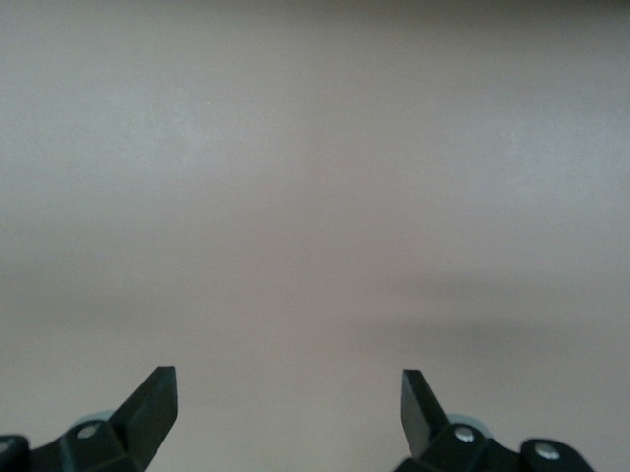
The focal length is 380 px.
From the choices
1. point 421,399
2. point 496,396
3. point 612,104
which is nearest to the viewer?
point 421,399

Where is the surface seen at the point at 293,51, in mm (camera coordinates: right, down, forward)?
(-33, -259, 528)

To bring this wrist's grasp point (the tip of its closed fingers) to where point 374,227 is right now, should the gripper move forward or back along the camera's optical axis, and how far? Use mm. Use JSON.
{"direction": "forward", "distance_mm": 400}

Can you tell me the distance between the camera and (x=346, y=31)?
0.52 meters

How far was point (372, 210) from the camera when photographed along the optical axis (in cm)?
56.0

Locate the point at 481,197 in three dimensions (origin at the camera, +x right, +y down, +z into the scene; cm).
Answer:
(24.1, -5.9, 55.6)

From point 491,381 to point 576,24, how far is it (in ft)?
1.75

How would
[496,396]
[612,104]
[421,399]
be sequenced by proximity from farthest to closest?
1. [496,396]
2. [612,104]
3. [421,399]

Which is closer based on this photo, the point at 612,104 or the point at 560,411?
the point at 612,104

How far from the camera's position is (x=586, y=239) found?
22.14 inches

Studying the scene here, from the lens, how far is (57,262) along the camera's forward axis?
57.4cm

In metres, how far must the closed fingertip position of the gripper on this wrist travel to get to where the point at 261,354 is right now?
0.45

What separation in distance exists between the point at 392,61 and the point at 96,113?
0.43 meters

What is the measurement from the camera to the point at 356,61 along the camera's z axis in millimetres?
529

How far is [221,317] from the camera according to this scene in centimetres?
58.4

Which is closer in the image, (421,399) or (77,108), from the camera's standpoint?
(421,399)

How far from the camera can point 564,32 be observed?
1.711ft

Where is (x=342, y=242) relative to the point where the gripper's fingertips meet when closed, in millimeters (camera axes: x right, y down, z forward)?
(47, -53, 403)

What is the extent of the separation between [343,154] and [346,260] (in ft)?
0.51

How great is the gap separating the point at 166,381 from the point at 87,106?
54.3cm

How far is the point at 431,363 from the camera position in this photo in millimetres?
592

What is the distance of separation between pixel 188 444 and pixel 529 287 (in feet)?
1.95

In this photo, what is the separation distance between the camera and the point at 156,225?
56.5 centimetres

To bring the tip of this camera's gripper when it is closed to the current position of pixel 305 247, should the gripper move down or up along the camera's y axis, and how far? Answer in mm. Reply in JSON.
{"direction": "up", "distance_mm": 45}

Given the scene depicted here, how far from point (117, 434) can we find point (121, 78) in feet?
1.82

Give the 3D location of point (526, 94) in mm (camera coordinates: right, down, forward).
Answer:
(295, -202, 534)

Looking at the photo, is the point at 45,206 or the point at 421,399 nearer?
the point at 421,399
